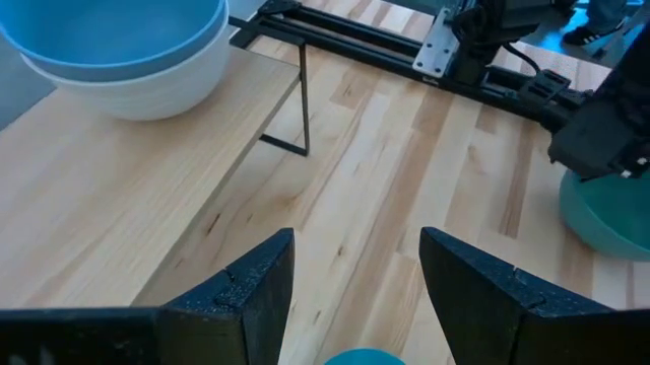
What is the direct line distance between the spot at pixel (11,228) and the white bowl @ (152,86)?
A) 3.4 inches
B) 5.9 inches
B
Which would the camera see as farther away: the spot at pixel (566,256) or the white bowl @ (152,86)?
A) the white bowl @ (152,86)
B) the spot at pixel (566,256)
B
How much is the distance from the spot at pixel (173,29) to the spot at pixel (566,256)?
A) 19.7 inches
B) 30.7 inches
C) 47.9 inches
A
What is the distance between the camera and the spot at pixel (488,308)?
A) 5.6 inches
B) 2.7 inches
B
